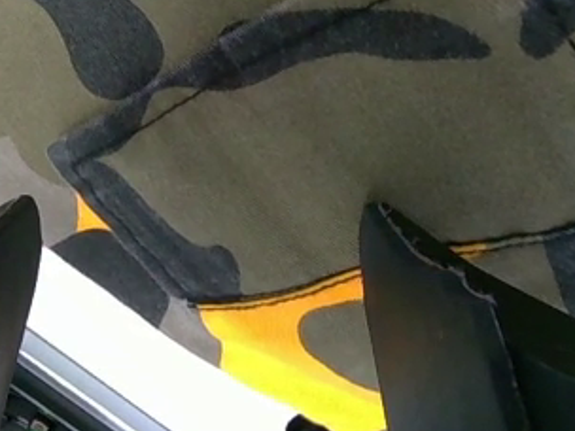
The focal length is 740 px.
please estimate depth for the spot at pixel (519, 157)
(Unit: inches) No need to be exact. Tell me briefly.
The spot at pixel (519, 157) sits 5 inches from the camera.
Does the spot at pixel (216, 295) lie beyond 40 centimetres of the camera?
No.
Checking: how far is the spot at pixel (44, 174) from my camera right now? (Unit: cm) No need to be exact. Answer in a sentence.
The camera is separated from the spot at pixel (44, 174) by 19 centimetres.
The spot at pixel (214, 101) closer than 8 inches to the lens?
Yes.
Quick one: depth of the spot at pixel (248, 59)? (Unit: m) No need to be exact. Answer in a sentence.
In this image, the depth of the spot at pixel (248, 59) is roughly 0.14 metres.
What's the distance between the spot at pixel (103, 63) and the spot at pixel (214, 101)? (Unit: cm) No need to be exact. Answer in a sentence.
The spot at pixel (214, 101) lies at a distance from the spot at pixel (103, 63) of about 3 centimetres.
